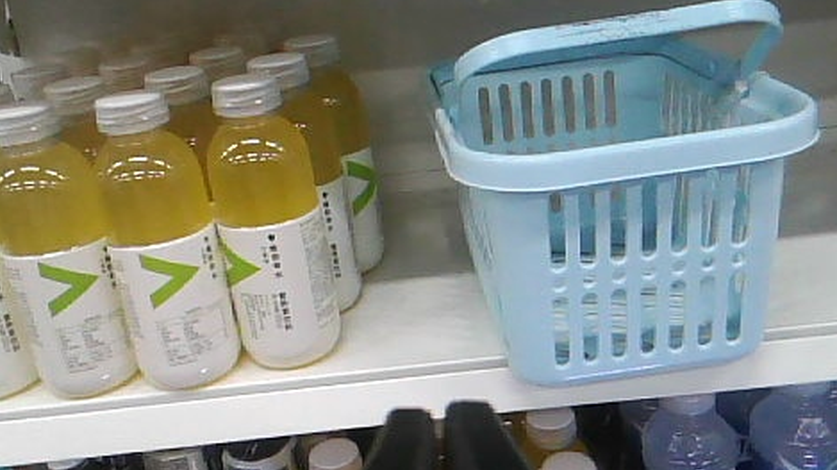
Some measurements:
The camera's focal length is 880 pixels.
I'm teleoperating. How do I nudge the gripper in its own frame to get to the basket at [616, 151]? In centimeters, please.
The gripper should go 9.5 cm right, 4.4 cm down and 31.6 cm forward.
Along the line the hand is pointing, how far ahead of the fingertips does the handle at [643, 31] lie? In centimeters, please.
Approximately 34.3 cm.
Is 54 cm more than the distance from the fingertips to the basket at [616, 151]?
yes
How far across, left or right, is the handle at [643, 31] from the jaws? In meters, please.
Roughly 0.110 m right for the handle at [643, 31].
